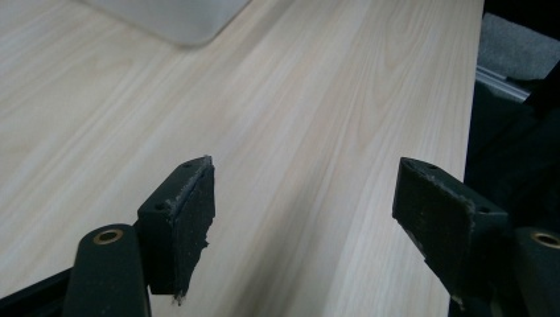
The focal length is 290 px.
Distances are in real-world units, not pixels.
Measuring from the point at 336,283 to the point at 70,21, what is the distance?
250 mm

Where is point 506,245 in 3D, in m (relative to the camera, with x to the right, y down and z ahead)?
(0.049, 0.019, 0.062)

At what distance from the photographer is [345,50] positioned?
9.08 inches

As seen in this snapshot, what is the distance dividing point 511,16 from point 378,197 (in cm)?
150.8

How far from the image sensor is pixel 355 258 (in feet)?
0.496

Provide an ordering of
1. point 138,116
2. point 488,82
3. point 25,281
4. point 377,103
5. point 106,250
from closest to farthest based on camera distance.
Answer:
point 106,250 < point 25,281 < point 138,116 < point 377,103 < point 488,82

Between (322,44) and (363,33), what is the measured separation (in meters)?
0.042

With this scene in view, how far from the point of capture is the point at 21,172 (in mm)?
150

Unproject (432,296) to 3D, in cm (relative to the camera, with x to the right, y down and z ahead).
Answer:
(7.8, 7.1, 14.6)

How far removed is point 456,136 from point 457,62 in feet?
0.271

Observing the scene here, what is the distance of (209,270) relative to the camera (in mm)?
139

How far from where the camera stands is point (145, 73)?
7.58 inches

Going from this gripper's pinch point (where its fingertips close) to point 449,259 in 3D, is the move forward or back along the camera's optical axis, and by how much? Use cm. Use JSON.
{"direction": "back", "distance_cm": 4.5}

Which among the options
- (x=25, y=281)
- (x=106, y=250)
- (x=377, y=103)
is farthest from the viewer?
(x=377, y=103)

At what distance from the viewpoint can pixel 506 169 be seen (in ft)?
0.892

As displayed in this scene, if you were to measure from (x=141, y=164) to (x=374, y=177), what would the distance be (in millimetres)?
137

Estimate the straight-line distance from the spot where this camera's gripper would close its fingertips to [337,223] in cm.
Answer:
5.8

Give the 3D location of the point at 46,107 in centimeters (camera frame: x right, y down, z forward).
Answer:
(-14.0, -3.1, 17.0)

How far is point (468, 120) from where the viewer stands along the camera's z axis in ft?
0.693

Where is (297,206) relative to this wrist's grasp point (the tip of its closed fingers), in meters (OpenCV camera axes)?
(0.000, 0.020, 0.048)

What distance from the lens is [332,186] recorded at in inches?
6.68

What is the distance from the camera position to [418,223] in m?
0.083

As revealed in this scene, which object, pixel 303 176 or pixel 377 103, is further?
pixel 377 103

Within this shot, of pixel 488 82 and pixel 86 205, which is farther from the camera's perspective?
pixel 488 82

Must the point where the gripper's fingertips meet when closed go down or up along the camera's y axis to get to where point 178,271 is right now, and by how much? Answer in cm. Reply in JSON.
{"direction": "down", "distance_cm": 2.0}

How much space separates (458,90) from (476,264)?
0.673 ft

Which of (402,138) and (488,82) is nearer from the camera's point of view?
(402,138)
